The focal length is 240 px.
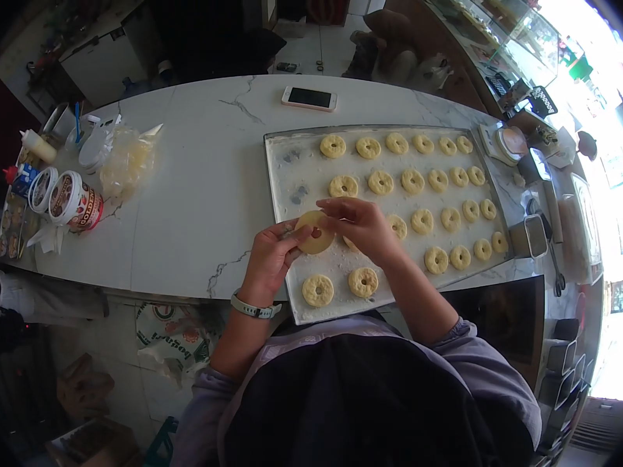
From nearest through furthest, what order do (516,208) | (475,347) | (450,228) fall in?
1. (475,347)
2. (450,228)
3. (516,208)

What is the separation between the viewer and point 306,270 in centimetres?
46.1

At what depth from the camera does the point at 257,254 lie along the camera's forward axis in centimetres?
33.8

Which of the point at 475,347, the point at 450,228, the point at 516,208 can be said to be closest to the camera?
the point at 475,347

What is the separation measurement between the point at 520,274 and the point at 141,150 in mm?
1034

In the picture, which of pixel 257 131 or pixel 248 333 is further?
pixel 257 131

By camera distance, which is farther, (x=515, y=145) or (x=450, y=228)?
(x=515, y=145)

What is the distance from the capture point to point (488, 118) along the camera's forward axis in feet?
2.17

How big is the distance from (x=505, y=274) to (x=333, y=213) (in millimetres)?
552

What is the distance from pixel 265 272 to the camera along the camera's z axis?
0.32 meters

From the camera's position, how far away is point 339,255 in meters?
0.47

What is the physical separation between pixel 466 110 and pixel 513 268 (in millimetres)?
550

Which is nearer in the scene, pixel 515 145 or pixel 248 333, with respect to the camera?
pixel 248 333

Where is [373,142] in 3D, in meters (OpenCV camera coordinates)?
(0.148, -0.219, 0.534)

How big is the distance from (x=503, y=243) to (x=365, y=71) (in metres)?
1.57

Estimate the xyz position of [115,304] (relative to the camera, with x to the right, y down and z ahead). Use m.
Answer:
(-1.258, 0.447, 1.114)

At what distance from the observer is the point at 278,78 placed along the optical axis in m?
0.57

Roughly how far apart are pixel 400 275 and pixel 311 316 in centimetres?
20.2

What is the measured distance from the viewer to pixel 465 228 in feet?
1.69

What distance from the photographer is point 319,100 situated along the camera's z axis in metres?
0.55

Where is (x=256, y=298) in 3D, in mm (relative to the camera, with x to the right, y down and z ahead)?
(-77, 91, 321)

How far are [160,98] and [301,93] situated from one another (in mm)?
435

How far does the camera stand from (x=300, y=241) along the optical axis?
0.34 meters
